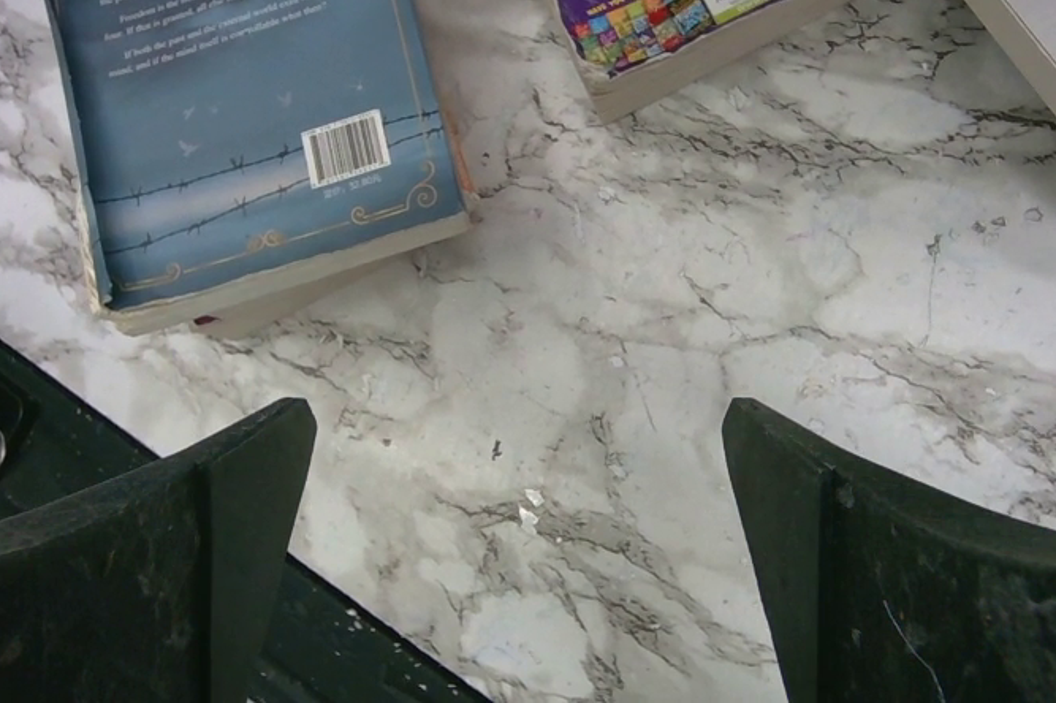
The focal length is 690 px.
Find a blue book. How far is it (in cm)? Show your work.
Pixel: (271, 171)
Edges: (73, 140), (429, 78)
Size in the image = sqrt((429 - 73)**2 + (140 - 78)**2) = 361 px
Physical size ~ 13.8 cm
Depth = focal length * physical size / size in the image = 690 * 13.8 / 361 = 26.4 cm
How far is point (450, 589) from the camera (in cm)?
29.8
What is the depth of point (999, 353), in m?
0.25
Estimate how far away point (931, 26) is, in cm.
27.5
